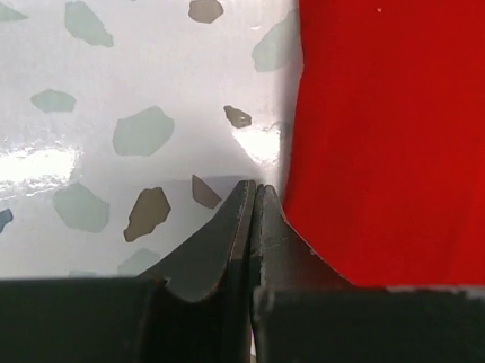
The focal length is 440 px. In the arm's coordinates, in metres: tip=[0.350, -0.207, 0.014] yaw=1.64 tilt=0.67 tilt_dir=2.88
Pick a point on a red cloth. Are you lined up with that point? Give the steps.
Red cloth: at (465, 133)
Spot straight below the gripper: (254, 189)
Gap right in the image ≈ 0.080 m
Gap up in the image ≈ 0.015 m
Image right, in the arm's axes = (cos(yaw), sin(yaw)) = (cos(1.64), sin(1.64)) = (-0.069, 0.998)
Image up, in the arm's axes = (-sin(yaw), cos(yaw)) = (-0.998, -0.069)
Move = gap right · image right + gap up · image up = 0.080 · (-0.069, 0.998) + 0.015 · (-0.998, -0.069) = (-0.020, 0.079) m
Goal = tip + move = (0.350, -0.207) + (-0.020, 0.079) = (0.330, -0.128) m
Distance to move = √((-0.020)² + 0.079²) = 0.081 m
Lined up (within 0.02 m)? 0.081 ≥ 0.02, so no
